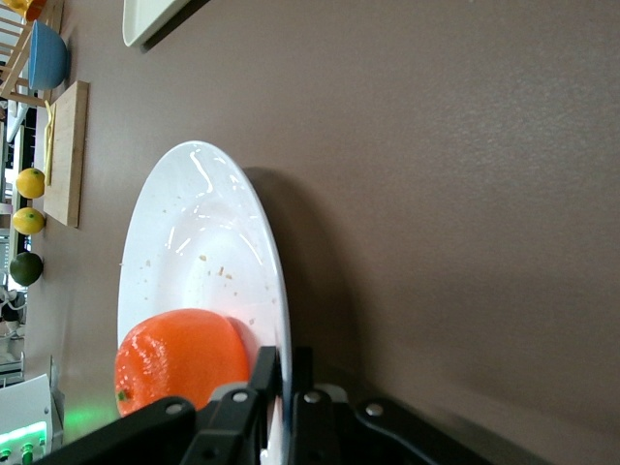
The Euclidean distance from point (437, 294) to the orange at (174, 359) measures 12.2 cm.
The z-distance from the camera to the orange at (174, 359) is 17.5 cm.
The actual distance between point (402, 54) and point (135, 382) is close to 18.6 cm.
